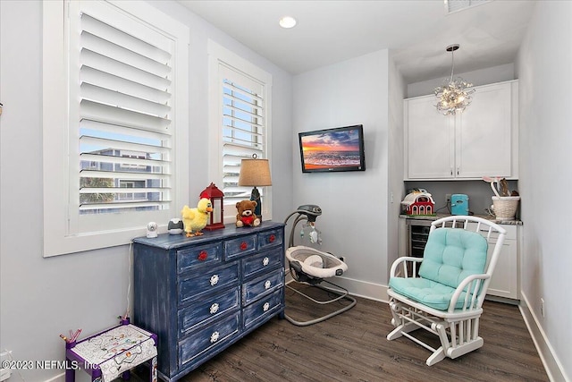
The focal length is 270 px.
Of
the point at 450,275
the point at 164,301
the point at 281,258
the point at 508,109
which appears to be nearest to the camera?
the point at 164,301

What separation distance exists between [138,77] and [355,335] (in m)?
2.75

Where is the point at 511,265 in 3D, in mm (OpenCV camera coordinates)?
(2468, 811, 2992)

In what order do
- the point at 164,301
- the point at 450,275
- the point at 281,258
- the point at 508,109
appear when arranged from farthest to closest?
the point at 508,109 → the point at 281,258 → the point at 450,275 → the point at 164,301

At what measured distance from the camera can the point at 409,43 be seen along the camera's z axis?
2.99m

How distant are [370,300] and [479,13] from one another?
3.05 metres

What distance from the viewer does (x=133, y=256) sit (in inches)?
78.7

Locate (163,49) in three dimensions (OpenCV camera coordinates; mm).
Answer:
(-1001, -1150, 2229)

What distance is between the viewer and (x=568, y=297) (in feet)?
5.11

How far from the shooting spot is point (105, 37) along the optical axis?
188cm

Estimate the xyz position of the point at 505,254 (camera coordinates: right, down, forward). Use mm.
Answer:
(2430, 703, 3031)

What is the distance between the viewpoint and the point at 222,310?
206 centimetres

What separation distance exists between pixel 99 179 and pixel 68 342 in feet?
3.29

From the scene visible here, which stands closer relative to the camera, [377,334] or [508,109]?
[377,334]

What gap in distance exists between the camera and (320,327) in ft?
8.33

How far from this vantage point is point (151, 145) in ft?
7.07

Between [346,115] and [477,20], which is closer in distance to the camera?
[477,20]

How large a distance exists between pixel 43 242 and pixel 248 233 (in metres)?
1.30

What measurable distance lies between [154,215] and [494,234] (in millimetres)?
3511

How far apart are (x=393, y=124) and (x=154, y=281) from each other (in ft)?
10.0

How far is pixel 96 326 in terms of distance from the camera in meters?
1.82

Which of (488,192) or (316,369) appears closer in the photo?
(316,369)

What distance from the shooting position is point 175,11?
232 cm
